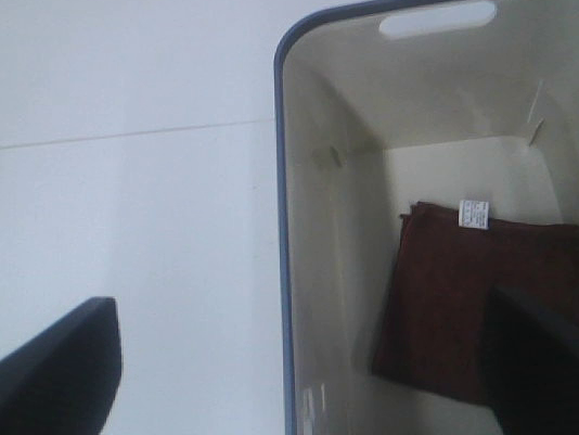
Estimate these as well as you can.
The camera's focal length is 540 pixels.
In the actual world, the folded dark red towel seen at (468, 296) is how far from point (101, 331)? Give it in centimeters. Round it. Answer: 44
